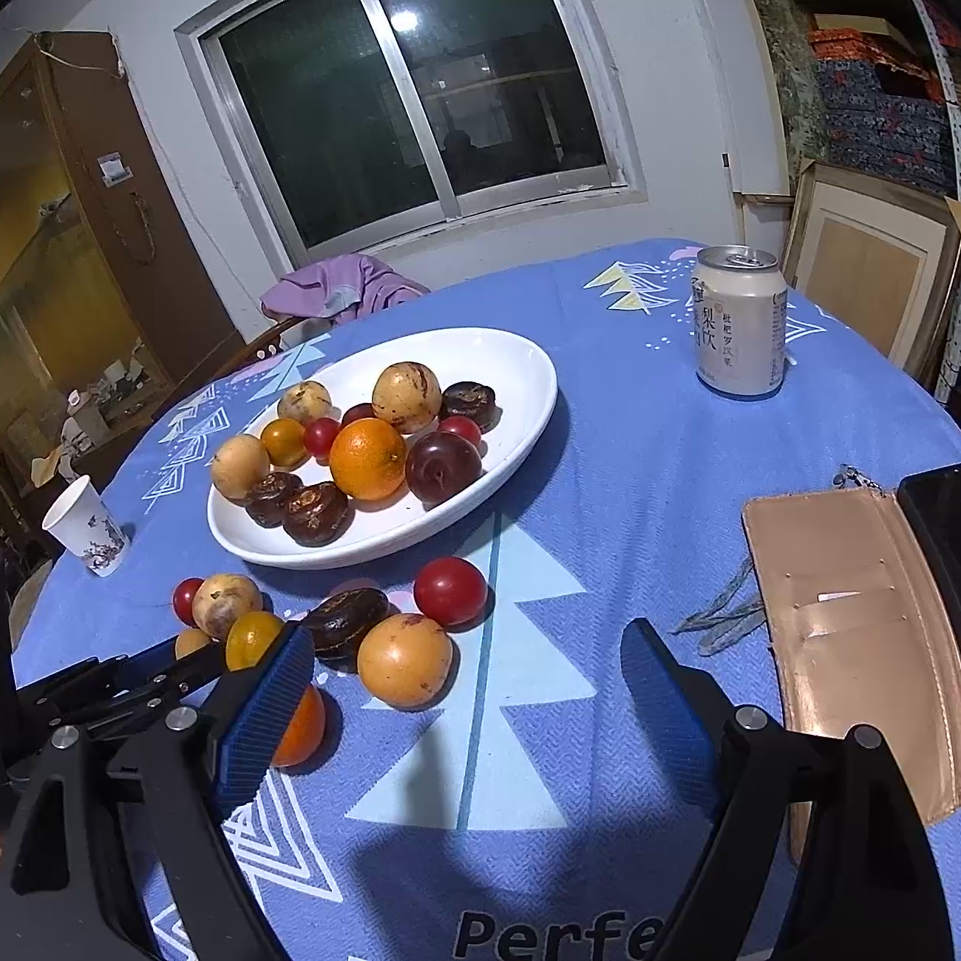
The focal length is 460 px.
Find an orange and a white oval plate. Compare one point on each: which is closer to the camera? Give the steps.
Orange: at (365, 458), depth ≈ 24.7 cm
White oval plate: at (485, 355), depth ≈ 34.5 cm
Depths: 24.7 < 34.5
Closer: orange
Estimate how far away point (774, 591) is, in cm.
15.6
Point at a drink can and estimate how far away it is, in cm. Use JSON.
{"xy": [739, 288], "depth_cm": 20.6}
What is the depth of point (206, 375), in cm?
116.5
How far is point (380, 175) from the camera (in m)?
1.146
